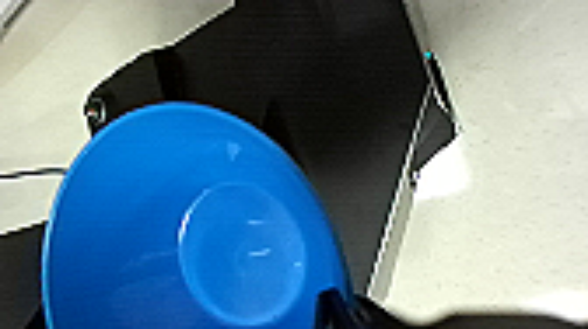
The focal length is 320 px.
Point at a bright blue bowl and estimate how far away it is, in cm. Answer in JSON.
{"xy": [190, 243], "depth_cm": 18.9}
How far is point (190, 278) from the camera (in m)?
0.19
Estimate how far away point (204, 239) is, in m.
0.19
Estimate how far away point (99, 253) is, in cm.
16.3
